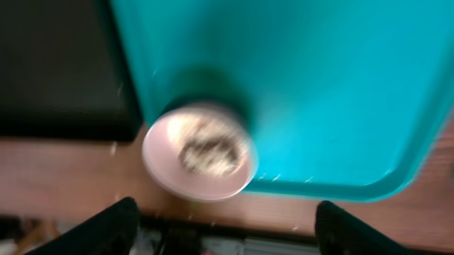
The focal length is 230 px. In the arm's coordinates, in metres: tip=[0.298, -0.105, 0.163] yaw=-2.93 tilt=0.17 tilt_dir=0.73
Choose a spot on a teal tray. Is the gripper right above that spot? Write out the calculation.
Teal tray: at (331, 68)
Spot straight below the gripper: (251, 78)
Gap right in the image ≈ 0.076 m
Gap up in the image ≈ 0.015 m
Image right, in the arm's axes = (cos(yaw), sin(yaw)) = (cos(-2.93), sin(-2.93)) = (-0.978, -0.210)
Image up, in the arm's axes = (-sin(yaw), cos(yaw)) = (0.210, -0.978)
Move = gap right * image right + gap up * image up = 0.076 * (-0.978, -0.210) + 0.015 * (0.210, -0.978) = (-0.071, -0.031) m
Target = tip + move = (0.298, -0.105) + (-0.071, -0.031) = (0.227, -0.136) m
Distance to move = sqrt((-0.071)^2 + (-0.031)^2) = 0.077 m
Lined up (within 0.02 m)? 0.077 >= 0.02, so no
